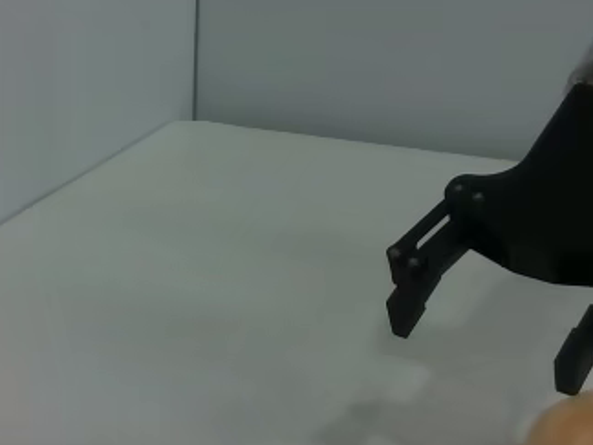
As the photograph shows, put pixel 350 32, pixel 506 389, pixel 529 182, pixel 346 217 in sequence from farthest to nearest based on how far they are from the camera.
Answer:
pixel 350 32 > pixel 346 217 > pixel 506 389 > pixel 529 182

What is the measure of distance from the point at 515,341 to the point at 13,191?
34.3cm

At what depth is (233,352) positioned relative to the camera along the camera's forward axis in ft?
1.945

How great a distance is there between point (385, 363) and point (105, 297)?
16.9cm

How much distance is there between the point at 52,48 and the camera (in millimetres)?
758

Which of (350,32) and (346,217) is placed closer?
(346,217)

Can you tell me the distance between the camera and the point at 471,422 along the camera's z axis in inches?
21.54

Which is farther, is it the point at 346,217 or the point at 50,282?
the point at 346,217

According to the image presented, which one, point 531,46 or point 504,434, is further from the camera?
point 531,46

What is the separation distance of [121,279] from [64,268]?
3.8cm

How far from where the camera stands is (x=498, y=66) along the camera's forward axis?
939mm

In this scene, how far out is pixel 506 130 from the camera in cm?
95.6

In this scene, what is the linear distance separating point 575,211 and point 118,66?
485mm

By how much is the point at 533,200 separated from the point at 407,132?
51.5cm

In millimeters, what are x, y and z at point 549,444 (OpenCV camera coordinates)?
(105, 93, 478)

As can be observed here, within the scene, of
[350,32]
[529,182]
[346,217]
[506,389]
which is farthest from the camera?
[350,32]

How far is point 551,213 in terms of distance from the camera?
18.19 inches

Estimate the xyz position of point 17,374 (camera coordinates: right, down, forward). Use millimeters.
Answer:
(-141, 77, 552)

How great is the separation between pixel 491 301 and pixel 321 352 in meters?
0.134

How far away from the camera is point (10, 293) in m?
0.640

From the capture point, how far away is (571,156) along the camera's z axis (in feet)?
1.551

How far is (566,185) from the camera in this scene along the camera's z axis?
0.466m

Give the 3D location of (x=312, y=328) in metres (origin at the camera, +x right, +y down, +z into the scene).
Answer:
(0.009, 0.060, 0.629)
